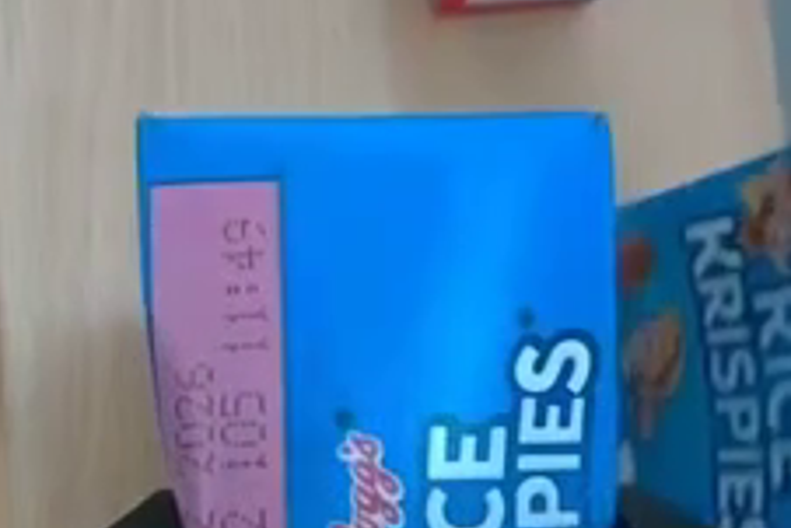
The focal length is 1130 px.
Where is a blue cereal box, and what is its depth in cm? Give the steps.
Position in the image: (379, 253)
Edge pixels: (187, 519), (614, 507)
Size in the image = sqrt((614 - 187)**2 + (519 - 507)**2) = 427 px
Real size ~ 3.6 cm
Depth = focal length * real size / size in the image = 1130 * 3.6 / 427 = 9.5 cm
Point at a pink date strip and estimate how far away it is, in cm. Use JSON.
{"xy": [215, 222], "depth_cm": 9.7}
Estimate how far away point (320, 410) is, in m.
0.095
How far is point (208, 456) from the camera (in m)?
0.095
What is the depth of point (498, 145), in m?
0.098
